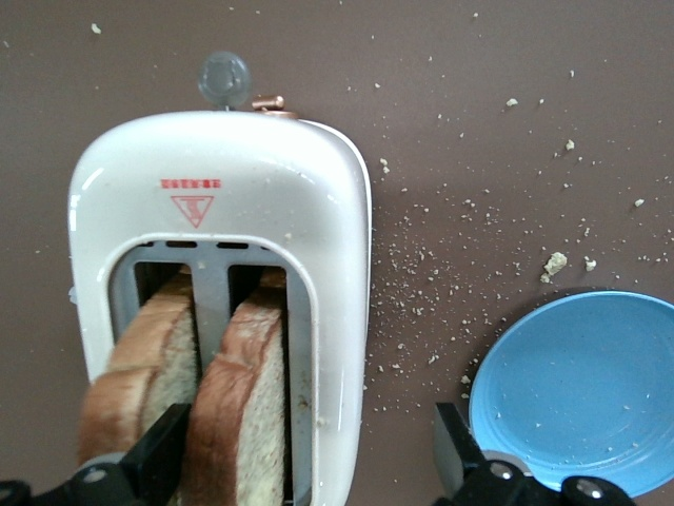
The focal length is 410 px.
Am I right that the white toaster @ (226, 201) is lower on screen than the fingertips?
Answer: No.
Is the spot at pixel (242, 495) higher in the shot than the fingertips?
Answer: No.
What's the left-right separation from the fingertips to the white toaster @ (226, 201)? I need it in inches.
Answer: 1.3 in to the left or so.
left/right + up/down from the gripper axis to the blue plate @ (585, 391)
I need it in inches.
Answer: Shift 8.6 in to the right and 2.7 in down.
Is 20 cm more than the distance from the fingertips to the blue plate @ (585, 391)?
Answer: No.
